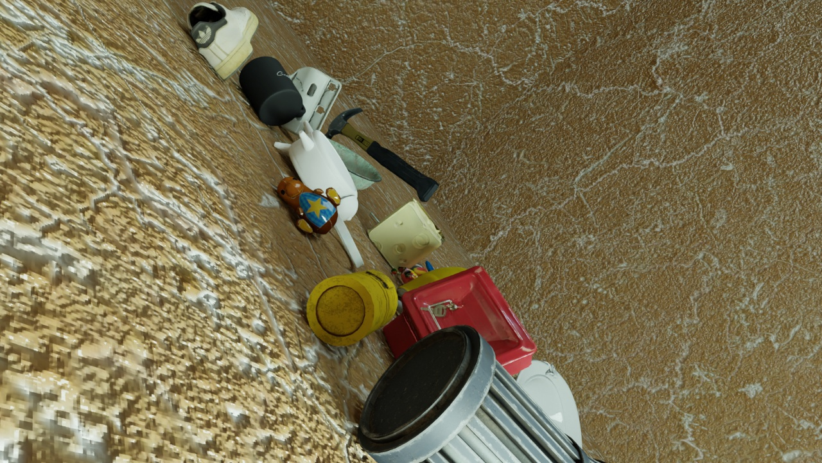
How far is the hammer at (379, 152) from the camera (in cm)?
124.4
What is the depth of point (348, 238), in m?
0.855
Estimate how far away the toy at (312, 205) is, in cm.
80.2
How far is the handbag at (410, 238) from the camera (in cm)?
114.9
